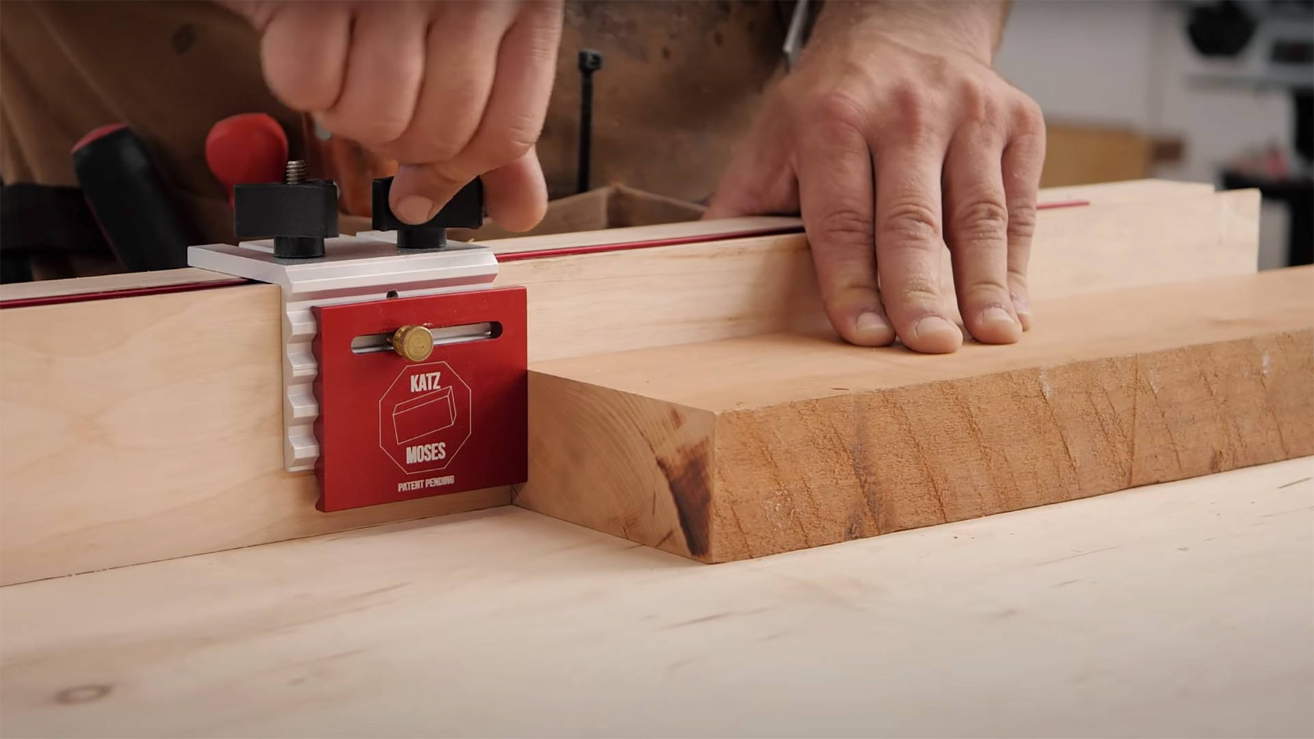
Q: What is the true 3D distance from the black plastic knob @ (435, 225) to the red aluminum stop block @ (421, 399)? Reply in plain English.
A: roughly 5 centimetres
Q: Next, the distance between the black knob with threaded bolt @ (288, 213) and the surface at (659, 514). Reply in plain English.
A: Estimated: 13 centimetres.
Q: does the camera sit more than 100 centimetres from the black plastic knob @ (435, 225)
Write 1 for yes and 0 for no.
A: 0
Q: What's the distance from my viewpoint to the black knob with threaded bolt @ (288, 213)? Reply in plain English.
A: Maybe 59 centimetres.
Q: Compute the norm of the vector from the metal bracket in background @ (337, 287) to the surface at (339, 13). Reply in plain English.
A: I get 11 centimetres.
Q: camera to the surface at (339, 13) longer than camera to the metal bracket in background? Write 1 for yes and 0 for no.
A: 0
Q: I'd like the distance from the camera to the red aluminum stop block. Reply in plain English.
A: 61 centimetres, roughly.
